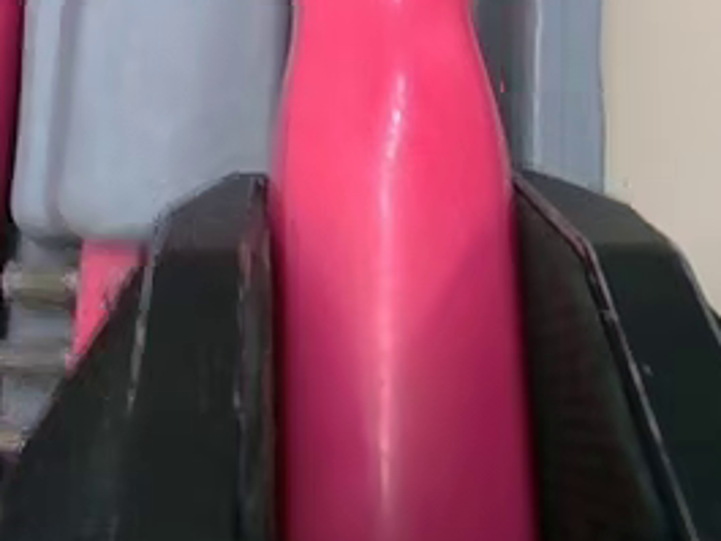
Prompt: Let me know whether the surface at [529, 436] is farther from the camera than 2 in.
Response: yep

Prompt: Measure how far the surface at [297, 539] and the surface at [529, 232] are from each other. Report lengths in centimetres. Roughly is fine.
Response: I get 3 cm.

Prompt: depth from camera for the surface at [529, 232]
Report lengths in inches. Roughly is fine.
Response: The depth is 3 in.

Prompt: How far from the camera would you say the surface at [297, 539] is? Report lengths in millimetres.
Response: I'd say 81 mm.

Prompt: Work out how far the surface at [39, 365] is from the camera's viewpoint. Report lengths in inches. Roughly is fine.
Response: 4 in or so.

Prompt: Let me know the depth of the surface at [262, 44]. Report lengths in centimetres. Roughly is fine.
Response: Looks like 10 cm.

